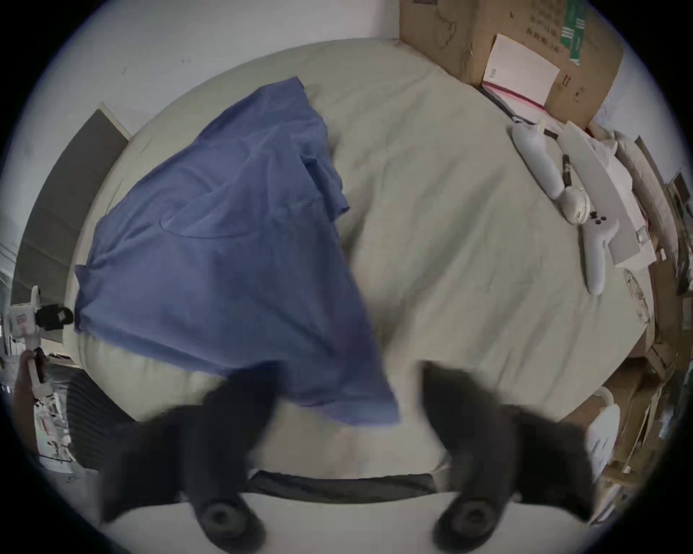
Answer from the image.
Operator: Work out how far pixel (x=421, y=229) is from the camera's viewpoint. Use millimeters.
Robot: roughly 162 mm
Operator: Could you estimate how far pixel (x=450, y=320) is from the camera, in millimeters?
Robot: roughly 141 mm
Operator: Tell me the distance between the camera and pixel (x=314, y=101). Use millimeters.
Robot: roughly 234 mm
